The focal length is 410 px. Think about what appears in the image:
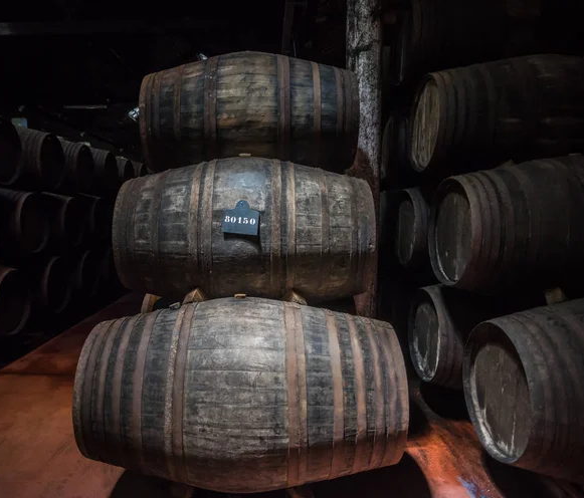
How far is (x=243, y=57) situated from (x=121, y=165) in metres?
5.22

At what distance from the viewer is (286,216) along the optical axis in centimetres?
205

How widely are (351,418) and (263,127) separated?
1578 mm

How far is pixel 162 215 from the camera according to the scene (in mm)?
2125

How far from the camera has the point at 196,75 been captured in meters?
2.39

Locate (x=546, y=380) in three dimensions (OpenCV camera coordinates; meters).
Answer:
(1.06, 0.55, 1.72)

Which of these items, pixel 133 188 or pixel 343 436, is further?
pixel 133 188

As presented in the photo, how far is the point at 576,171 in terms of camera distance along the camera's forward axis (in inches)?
90.2

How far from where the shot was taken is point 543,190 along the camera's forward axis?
225 cm

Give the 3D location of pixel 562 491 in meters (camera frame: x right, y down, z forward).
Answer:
(1.33, 1.19, 2.03)

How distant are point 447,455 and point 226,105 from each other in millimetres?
2472

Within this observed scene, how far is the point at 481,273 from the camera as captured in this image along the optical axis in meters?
2.32

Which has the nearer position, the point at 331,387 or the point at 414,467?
the point at 331,387

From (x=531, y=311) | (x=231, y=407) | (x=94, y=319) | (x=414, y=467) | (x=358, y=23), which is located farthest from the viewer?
(x=94, y=319)

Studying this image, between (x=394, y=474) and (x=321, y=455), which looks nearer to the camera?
(x=321, y=455)

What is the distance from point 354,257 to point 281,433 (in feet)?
3.16

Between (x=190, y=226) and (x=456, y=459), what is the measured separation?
2.09m

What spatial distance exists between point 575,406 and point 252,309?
54.5 inches

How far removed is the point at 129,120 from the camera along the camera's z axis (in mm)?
8775

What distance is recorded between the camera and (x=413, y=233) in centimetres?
338

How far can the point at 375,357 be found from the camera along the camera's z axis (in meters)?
1.85

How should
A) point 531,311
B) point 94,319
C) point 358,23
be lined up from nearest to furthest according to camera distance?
point 531,311, point 358,23, point 94,319

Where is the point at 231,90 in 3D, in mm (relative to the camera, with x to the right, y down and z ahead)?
(-338, -887, 2303)
